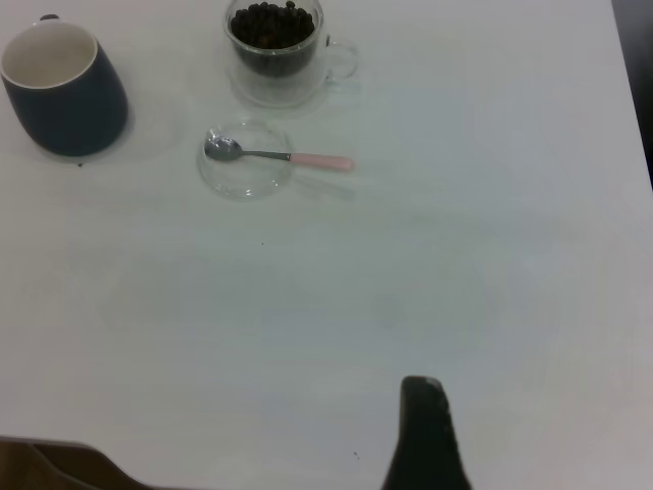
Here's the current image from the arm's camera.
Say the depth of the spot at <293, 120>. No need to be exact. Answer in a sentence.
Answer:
The estimated depth of the spot at <293, 120> from the camera is 0.58 metres.
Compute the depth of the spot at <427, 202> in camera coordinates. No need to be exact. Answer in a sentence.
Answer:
The estimated depth of the spot at <427, 202> from the camera is 0.54 metres.
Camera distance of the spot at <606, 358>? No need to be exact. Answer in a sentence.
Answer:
The distance from the camera to the spot at <606, 358> is 0.48 metres.
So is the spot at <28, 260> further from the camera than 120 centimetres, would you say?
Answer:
No
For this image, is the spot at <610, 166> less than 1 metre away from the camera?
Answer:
Yes
